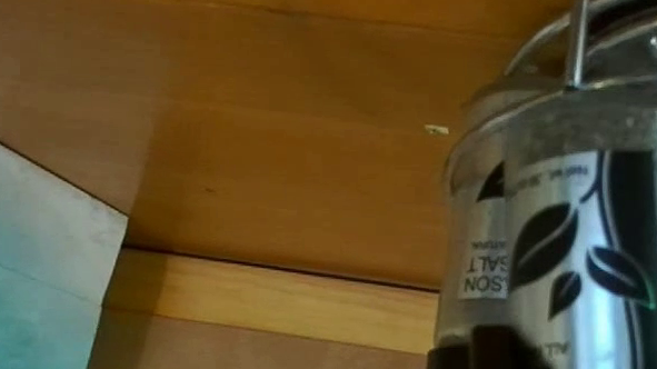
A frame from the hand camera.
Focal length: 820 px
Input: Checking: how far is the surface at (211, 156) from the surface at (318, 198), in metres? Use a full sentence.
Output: In the real scene, the surface at (211, 156) and the surface at (318, 198) are separated by 0.056 m, point to point.
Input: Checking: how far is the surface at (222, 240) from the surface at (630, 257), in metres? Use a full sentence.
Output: In the real scene, the surface at (222, 240) and the surface at (630, 257) are separated by 0.394 m, point to point.
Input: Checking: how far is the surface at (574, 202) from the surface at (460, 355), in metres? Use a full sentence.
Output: In the real scene, the surface at (574, 202) and the surface at (460, 355) are separated by 0.041 m, point to point.
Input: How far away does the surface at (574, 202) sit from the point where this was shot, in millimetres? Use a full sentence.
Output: From where the picture was taken, the surface at (574, 202) is about 150 mm away.
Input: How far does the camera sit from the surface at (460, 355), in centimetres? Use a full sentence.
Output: Seen from the camera, the surface at (460, 355) lies at a depth of 16.7 cm.
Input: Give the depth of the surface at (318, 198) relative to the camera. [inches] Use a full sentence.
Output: The z-distance from the camera to the surface at (318, 198) is 16.0 in.
